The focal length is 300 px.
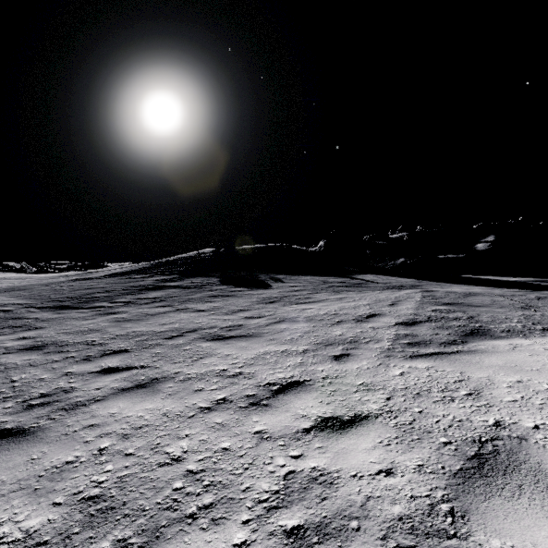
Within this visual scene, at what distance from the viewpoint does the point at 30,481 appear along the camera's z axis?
2.40 metres

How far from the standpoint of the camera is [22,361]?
5.63 meters

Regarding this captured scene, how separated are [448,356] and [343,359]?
1458 mm

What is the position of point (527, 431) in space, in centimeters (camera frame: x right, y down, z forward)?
(200, 125, 237)

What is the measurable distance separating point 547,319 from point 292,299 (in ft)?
22.3

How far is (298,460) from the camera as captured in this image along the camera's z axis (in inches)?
93.3

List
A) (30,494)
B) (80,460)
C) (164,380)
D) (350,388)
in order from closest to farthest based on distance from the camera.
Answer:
(30,494) → (80,460) → (350,388) → (164,380)

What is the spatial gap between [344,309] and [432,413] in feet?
18.3

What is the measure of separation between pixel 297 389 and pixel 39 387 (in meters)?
4.05

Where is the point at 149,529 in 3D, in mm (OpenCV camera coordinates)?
(-803, 1646, 1838)

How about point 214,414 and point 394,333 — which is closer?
point 214,414

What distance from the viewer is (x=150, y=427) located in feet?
10.2

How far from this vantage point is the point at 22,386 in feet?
14.9

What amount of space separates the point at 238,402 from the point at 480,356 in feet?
10.9

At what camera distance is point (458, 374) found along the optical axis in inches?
141

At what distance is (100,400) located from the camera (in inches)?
154

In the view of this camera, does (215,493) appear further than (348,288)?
No

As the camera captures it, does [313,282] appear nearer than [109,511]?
No

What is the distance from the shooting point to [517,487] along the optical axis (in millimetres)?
1842

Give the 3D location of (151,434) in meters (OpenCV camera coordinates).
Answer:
(-1.26, 1.66, 2.95)

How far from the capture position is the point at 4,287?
56.8 feet

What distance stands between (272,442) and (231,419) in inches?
25.5

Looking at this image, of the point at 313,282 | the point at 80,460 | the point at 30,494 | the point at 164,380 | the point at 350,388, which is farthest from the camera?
the point at 313,282
